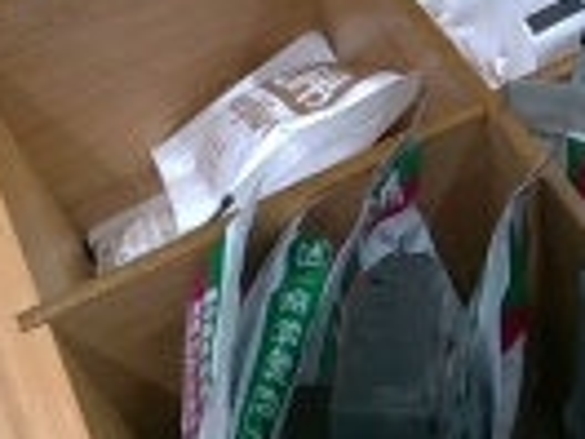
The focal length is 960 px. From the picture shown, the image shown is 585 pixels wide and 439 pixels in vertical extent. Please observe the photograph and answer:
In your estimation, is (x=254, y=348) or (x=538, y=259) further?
(x=538, y=259)

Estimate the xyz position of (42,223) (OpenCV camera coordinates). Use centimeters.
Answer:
(-4.2, 0.1, 17.1)

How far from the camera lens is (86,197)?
8.38 inches

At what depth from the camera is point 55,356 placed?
0.126 meters

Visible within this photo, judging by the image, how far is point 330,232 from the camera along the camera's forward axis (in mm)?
135

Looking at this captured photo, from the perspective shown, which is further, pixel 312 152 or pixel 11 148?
pixel 11 148

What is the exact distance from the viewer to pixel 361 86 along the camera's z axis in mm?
161

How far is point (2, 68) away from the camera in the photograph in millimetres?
184

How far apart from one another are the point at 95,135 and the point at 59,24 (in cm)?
2.7

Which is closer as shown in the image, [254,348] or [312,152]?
[254,348]

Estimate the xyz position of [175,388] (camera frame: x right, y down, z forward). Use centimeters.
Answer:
(-1.7, 2.6, 15.0)

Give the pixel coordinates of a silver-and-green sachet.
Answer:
(503,405)

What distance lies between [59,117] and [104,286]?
74 millimetres

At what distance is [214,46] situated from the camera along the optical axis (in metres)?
0.199

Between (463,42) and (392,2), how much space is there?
0.079 feet

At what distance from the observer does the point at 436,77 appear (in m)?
0.149

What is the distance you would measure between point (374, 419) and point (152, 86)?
0.461 ft

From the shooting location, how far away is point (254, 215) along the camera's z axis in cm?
13.1
